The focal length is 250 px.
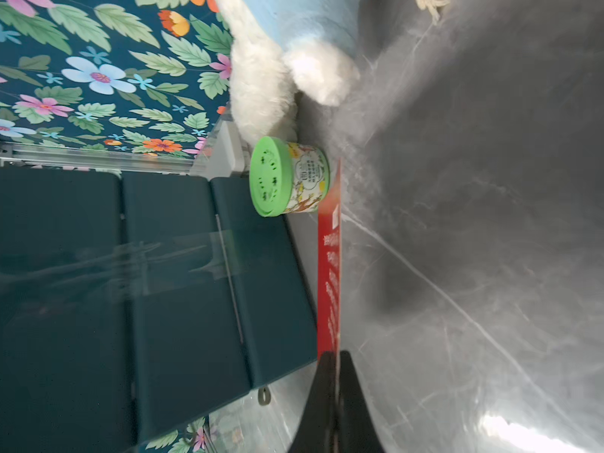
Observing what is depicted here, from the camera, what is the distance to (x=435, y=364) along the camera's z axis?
0.516 feet

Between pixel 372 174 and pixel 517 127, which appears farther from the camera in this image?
pixel 372 174

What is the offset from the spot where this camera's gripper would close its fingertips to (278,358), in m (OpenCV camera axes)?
(-0.028, 0.058, 0.130)

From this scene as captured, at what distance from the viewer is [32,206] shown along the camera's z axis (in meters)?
0.201

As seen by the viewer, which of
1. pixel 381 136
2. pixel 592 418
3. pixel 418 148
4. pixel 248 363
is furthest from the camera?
pixel 248 363

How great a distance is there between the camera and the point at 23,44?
36.7 cm

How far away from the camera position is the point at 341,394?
0.227ft

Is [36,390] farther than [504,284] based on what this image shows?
Yes

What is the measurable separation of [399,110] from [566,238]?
0.380 feet

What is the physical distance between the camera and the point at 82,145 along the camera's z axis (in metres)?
0.675

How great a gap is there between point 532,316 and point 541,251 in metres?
0.030

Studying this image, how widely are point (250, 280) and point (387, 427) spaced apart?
0.160m

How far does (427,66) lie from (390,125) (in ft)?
0.128

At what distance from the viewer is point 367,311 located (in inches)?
8.06

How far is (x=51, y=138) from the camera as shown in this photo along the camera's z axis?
24.70 inches

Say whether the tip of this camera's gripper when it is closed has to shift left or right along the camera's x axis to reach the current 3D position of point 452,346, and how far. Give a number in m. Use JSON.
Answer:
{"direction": "right", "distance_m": 0.083}

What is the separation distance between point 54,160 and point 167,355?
0.750 metres

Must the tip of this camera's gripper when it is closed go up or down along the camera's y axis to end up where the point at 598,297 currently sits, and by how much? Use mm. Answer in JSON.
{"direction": "up", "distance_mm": 22}

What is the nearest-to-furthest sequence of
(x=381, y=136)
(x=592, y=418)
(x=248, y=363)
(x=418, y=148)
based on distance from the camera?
(x=592, y=418) → (x=418, y=148) → (x=381, y=136) → (x=248, y=363)

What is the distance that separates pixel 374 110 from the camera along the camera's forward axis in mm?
188

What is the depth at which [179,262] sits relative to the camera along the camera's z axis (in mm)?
228

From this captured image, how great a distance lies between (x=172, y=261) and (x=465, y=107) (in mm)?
238

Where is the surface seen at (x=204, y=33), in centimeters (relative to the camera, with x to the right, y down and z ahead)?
(-13.1, -24.3, 35.2)

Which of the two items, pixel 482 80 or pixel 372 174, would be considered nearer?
pixel 482 80

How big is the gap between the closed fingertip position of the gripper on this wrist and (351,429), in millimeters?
39

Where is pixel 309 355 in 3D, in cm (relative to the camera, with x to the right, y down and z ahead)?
(0.8, 11.2, 23.9)

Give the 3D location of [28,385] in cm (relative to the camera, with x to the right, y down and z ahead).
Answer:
(-15.6, 8.5, 16.2)
